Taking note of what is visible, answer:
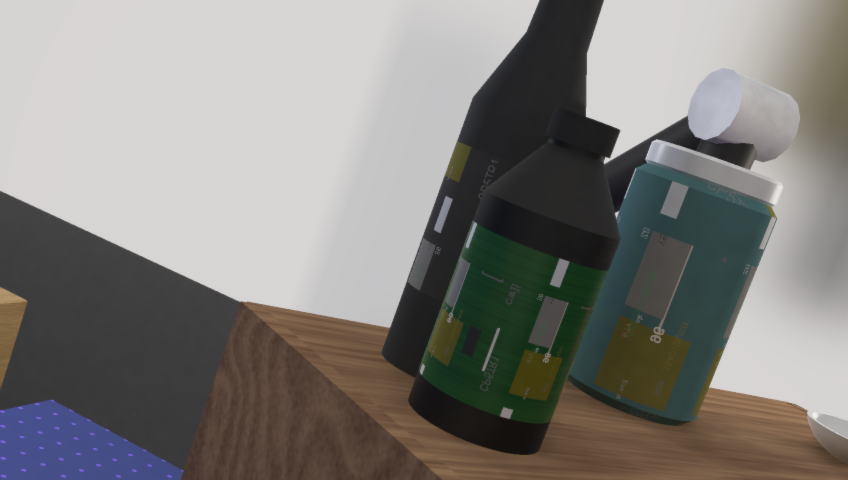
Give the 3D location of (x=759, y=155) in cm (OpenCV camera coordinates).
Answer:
(32.9, -8.3, 101.6)

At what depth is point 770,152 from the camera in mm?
1010

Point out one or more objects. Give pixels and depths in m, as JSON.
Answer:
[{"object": "jar", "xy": [674, 283], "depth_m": 0.578}]

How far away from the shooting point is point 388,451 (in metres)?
0.411

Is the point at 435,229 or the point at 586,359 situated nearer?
the point at 435,229

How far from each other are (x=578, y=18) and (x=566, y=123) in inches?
3.24

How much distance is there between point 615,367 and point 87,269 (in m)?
5.071

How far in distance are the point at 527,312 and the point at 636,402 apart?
185 mm

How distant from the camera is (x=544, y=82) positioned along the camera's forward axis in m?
0.493

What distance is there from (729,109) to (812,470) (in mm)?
448

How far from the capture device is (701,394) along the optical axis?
0.602 meters

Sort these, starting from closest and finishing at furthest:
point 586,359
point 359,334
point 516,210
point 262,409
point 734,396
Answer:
point 516,210
point 262,409
point 359,334
point 586,359
point 734,396

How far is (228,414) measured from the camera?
519mm

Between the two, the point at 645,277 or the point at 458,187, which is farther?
the point at 645,277

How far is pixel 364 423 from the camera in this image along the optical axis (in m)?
0.427

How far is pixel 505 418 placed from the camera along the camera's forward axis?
43.8cm

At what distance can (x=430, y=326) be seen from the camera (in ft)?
1.660

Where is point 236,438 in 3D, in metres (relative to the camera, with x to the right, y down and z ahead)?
(-0.092, 0.097, 0.508)
